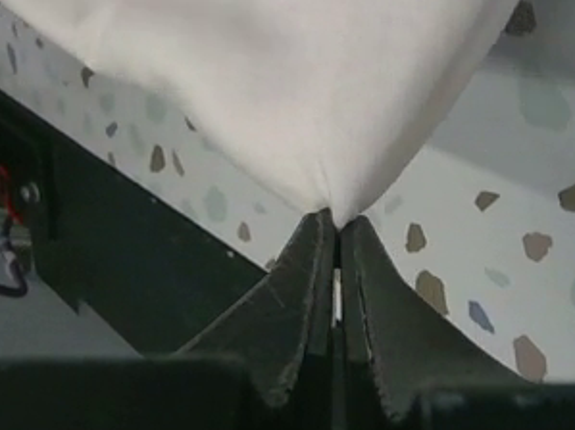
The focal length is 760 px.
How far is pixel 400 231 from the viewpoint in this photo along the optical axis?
0.868 ft

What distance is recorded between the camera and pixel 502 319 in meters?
0.24

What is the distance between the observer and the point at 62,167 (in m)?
0.48

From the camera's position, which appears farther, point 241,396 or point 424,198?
point 424,198

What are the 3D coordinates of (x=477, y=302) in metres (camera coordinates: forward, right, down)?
(0.247, 0.062, 0.028)

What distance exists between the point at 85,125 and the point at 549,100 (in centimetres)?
30.6

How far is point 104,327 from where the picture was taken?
1.657ft

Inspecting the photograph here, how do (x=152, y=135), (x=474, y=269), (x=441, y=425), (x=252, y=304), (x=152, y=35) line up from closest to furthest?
(x=441, y=425)
(x=252, y=304)
(x=152, y=35)
(x=474, y=269)
(x=152, y=135)

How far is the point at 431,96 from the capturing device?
0.15 m

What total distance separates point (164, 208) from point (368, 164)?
0.26 meters

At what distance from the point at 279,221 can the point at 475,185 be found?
0.358 feet

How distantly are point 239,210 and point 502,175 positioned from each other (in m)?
0.15

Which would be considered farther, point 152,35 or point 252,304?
point 152,35

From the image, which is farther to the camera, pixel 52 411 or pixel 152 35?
pixel 152 35

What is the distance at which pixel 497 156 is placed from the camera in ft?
0.72

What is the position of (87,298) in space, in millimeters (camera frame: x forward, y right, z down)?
(512, -129, 53)

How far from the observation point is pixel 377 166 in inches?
5.75

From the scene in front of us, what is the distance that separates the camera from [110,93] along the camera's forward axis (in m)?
0.41

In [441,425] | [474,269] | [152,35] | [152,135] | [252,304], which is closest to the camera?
[441,425]

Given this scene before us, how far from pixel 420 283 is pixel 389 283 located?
167 mm

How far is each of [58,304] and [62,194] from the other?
0.343 ft

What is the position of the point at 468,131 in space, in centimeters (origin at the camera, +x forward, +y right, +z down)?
(22.6, 5.5, -2.5)

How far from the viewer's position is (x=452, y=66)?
0.505 ft
